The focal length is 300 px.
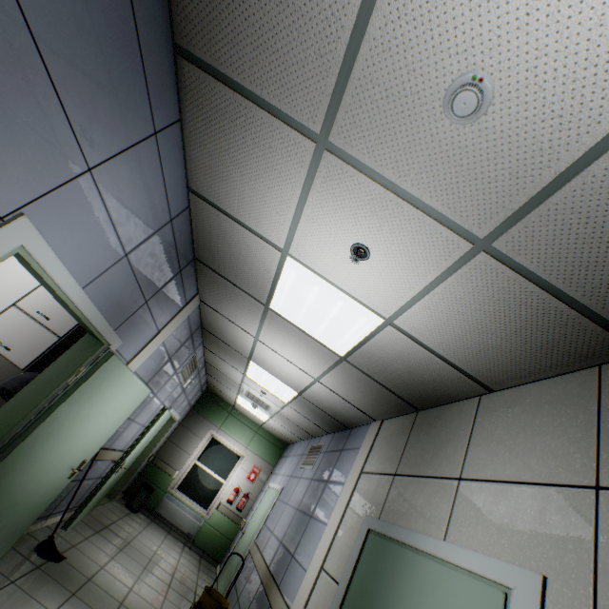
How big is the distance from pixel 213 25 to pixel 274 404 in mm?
5933

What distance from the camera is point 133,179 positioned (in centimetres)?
201

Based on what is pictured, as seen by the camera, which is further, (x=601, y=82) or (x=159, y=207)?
(x=159, y=207)

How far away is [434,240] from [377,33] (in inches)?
38.3

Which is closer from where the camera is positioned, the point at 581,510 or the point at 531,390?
the point at 581,510

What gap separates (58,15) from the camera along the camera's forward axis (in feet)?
3.92

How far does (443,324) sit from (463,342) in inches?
8.0

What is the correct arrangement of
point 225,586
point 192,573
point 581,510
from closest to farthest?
point 581,510 < point 225,586 < point 192,573

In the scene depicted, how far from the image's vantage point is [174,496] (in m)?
8.01

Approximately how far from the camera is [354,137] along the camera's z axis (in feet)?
4.99

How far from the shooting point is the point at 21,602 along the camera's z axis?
282 cm

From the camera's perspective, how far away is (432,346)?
7.80 ft

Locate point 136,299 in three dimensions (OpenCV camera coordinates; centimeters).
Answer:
(-160, -5, 290)

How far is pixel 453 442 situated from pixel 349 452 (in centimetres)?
220

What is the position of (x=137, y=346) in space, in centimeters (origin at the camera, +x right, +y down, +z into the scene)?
(-193, 49, 352)

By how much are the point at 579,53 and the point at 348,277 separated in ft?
5.10

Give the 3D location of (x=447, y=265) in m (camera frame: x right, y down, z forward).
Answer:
(0.83, -0.23, 1.77)

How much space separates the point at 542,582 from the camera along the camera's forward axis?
135 centimetres

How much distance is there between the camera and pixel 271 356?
440 cm

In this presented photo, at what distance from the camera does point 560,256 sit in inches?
56.1

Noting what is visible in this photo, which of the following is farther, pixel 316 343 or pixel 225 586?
pixel 225 586

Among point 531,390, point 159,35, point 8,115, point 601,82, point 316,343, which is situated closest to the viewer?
point 601,82

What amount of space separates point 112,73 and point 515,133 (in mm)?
1856
